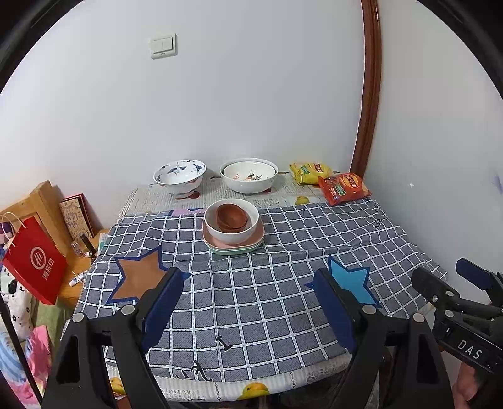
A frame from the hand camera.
Find the distance between the yellow snack bag located at (302,172) and the camera. Report lengths in centimeters. Just the number.
Answer: 66.0
Between the blue felt star located at (353,280) and the plain white ceramic bowl located at (210,215), how far is it in centimeters? Just the number.
Answer: 35.9
Tell me if the plain white ceramic bowl located at (210,215) would slide into a 7 cm opening without touching the sides.
Answer: no
